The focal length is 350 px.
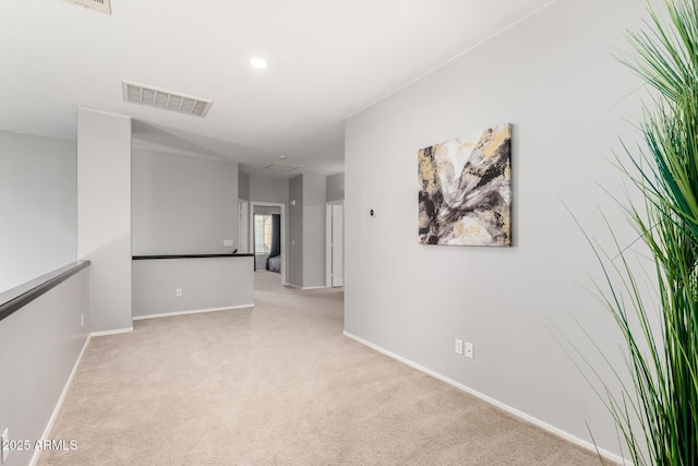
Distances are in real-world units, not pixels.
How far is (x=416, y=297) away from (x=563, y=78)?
194cm

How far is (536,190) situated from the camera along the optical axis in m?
2.21

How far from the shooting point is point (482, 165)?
2.50 meters

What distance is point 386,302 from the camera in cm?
352

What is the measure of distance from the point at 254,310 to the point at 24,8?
14.1 ft

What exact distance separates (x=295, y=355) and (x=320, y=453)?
5.25 feet

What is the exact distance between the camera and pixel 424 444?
2.01 metres

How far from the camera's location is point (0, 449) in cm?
138

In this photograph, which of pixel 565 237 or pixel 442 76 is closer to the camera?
pixel 565 237

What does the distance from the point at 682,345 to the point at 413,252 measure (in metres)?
2.49

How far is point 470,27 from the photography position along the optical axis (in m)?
2.40

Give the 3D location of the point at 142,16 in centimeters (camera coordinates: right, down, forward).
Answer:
(-136, -142, 231)

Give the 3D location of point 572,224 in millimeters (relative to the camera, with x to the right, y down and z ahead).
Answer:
(1290, -50, 2039)

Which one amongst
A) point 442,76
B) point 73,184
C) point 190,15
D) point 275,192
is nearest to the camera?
point 190,15

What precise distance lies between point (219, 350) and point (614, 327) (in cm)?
333

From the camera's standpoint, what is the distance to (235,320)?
4914mm

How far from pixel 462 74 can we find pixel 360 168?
1.51m

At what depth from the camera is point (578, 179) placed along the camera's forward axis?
2008 millimetres

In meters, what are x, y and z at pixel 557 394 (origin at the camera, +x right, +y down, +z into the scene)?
(1.24, 0.96, 2.09)

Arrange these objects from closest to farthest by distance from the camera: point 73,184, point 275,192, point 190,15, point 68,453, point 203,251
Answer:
1. point 68,453
2. point 190,15
3. point 73,184
4. point 203,251
5. point 275,192

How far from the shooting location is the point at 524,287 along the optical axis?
228cm

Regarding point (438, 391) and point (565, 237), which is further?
point (438, 391)

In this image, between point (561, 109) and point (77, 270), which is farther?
point (77, 270)
